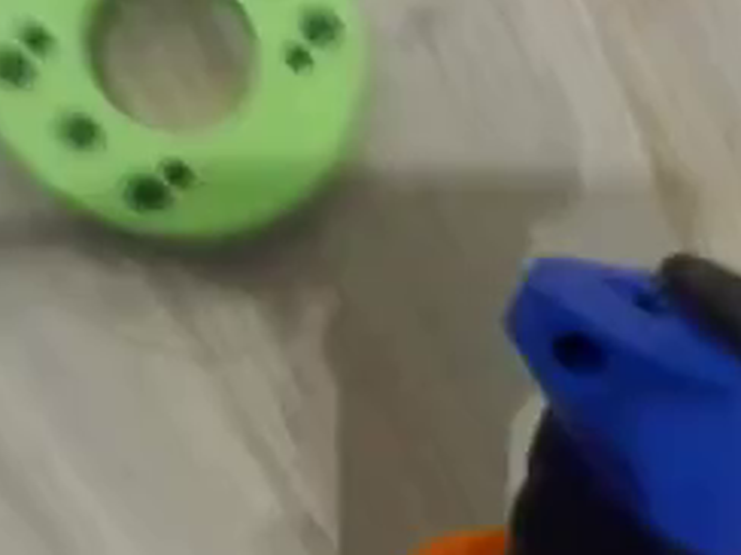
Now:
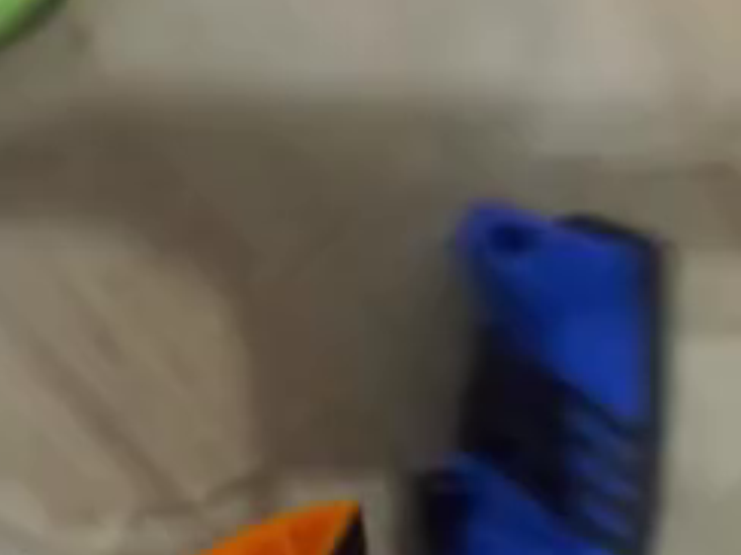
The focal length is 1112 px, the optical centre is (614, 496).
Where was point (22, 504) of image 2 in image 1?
[202, 528]
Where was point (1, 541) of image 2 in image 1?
[182, 552]
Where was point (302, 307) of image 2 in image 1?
[418, 414]
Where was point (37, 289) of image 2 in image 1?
[243, 382]
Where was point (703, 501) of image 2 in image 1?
out of view
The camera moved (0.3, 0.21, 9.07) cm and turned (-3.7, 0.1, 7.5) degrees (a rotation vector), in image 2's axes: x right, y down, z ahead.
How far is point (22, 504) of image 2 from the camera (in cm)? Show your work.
Match in image 1: (202, 528)
Lens distortion: small
Corrected for the turn = (202, 528) rotated by (3.7, -0.1, -7.5) degrees = (203, 510)
Disparity in x = 203 - 22 = 181 px
Pixels from centre = 203 - 614 = -411 px
Depth = (focal length * move right - pixels from centre * move ahead) / disparity = (1112 * 0.3 - (-411) * 9.07) / 181 = (333.6 - (-3727.77)) / 181 = 4061.37 / 181 = 22.4 cm
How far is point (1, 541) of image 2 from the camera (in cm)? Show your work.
Match in image 1: (182, 552)
Lens distortion: small
Corrected for the turn = (182, 552) rotated by (3.7, -0.1, -7.5) degrees = (187, 536)
Disparity in x = 187 - 1 = 186 px
Pixels from centre = 187 - 614 = -427 px
Depth = (focal length * move right - pixels from centre * move ahead) / disparity = (1112 * 0.3 - (-427) * 9.07) / 186 = (333.6 - (-3872.89)) / 186 = 4206.49 / 186 = 22.6 cm
